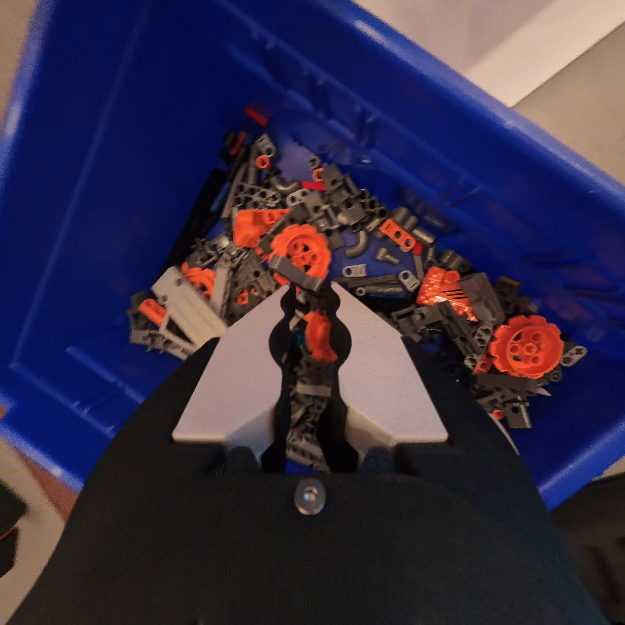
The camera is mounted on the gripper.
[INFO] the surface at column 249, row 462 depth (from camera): 5.7 cm
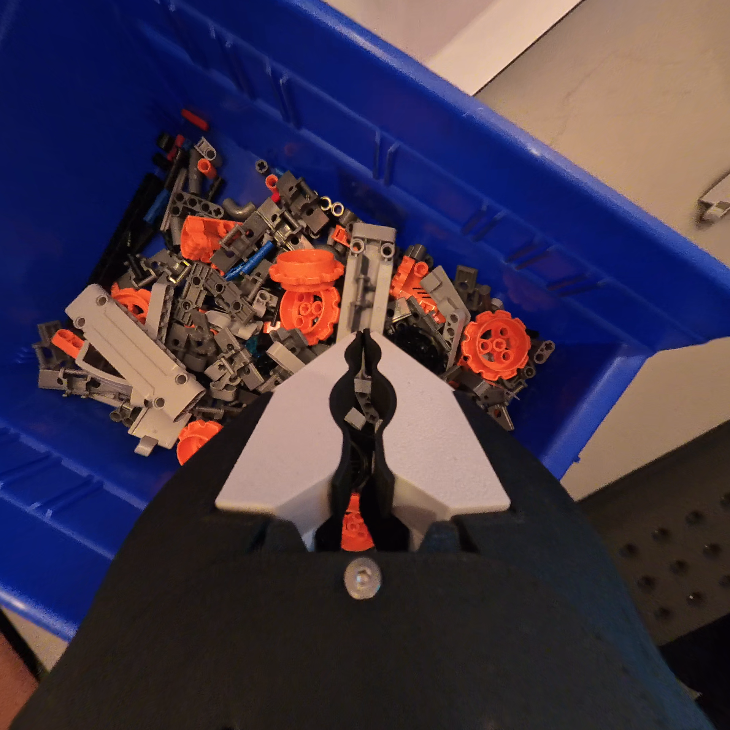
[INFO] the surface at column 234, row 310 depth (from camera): 17.4 cm
